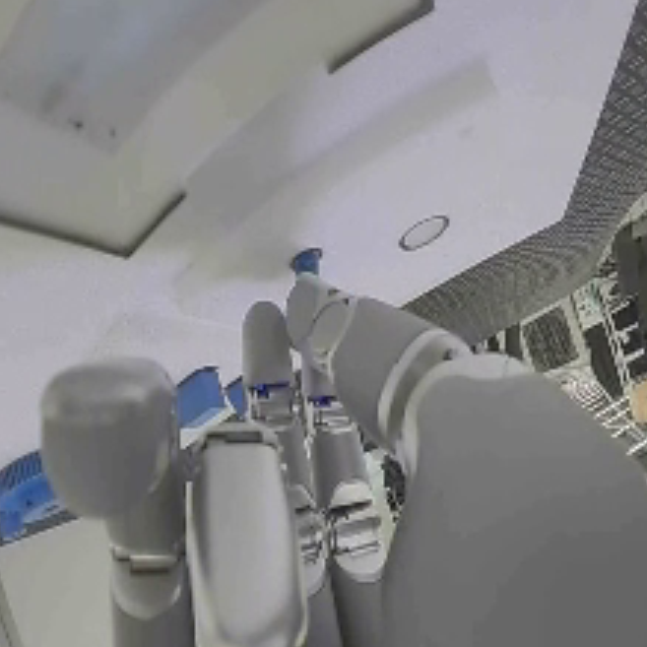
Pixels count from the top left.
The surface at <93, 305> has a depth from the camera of 0.114 meters.
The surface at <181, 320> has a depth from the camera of 0.147 meters.
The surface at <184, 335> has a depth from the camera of 0.157 meters.
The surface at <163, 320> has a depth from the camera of 0.140 meters.
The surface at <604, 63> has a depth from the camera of 0.100 meters.
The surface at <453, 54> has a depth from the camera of 0.086 meters.
